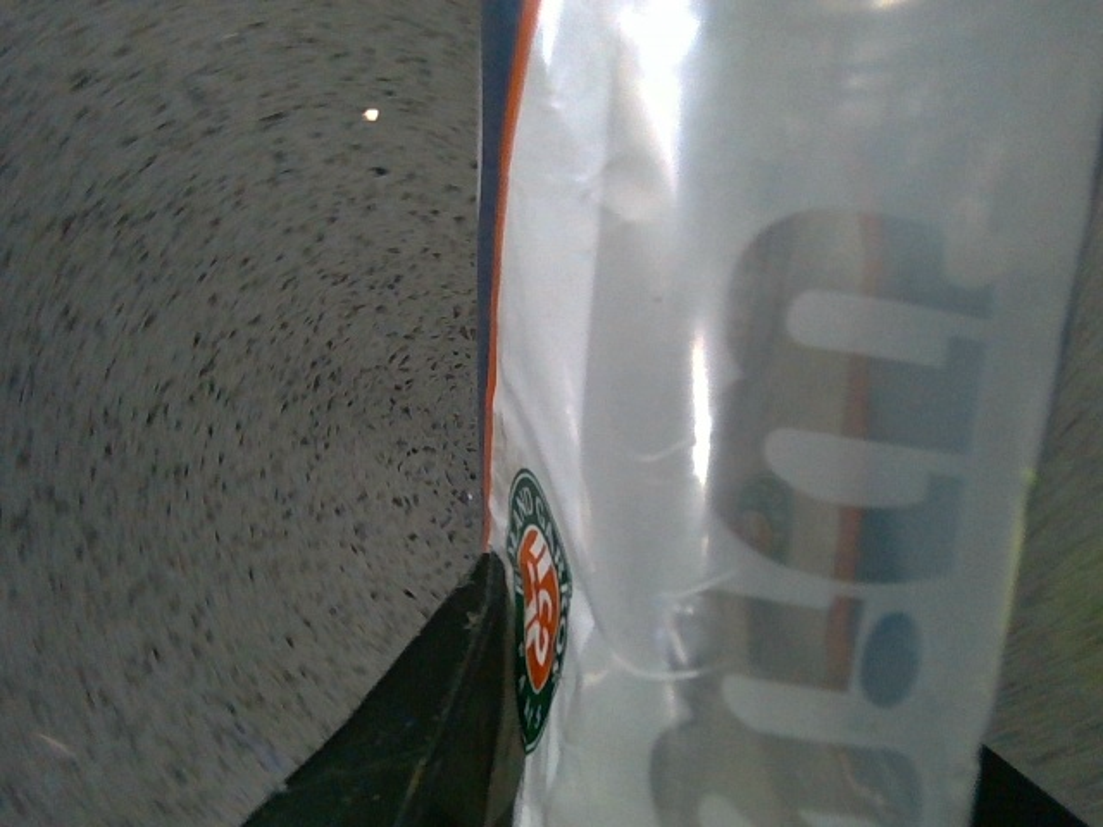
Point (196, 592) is 0 mm above the work surface.
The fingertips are 71 mm off the work surface.
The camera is 172 mm above the work surface.
